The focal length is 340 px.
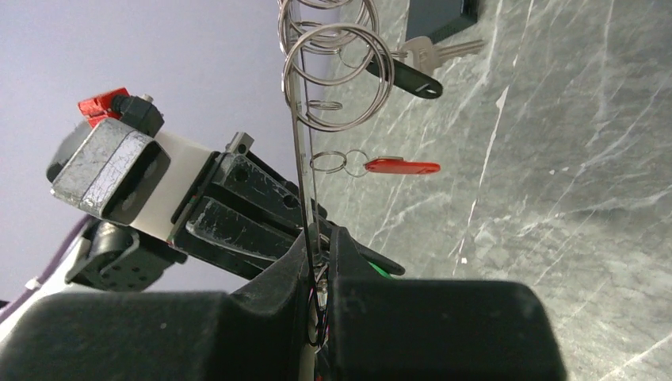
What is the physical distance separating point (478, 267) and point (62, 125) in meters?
0.723

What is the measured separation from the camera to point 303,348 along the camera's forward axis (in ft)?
0.211

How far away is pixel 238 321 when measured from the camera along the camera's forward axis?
36 millimetres

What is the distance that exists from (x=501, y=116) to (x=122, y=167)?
0.317 m

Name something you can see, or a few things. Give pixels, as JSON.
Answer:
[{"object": "black-headed key", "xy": [406, 77]}, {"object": "silver key", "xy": [434, 52]}, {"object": "small red-headed key", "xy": [392, 167]}]

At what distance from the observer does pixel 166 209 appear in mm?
197

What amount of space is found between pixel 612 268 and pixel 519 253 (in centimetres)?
7.2

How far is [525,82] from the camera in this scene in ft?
1.029

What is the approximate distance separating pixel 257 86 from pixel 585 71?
614 millimetres

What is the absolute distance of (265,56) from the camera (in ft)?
2.396

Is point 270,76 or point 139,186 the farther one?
point 270,76

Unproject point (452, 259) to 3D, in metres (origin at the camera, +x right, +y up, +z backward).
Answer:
(0.118, -0.076, -0.367)

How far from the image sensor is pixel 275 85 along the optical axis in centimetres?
75.3

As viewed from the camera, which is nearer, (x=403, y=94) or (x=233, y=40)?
(x=403, y=94)

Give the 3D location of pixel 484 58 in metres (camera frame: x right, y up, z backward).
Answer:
(0.150, 0.137, -0.361)

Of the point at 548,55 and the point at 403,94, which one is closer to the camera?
the point at 548,55

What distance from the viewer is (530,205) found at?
0.966ft

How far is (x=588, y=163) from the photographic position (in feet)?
0.842
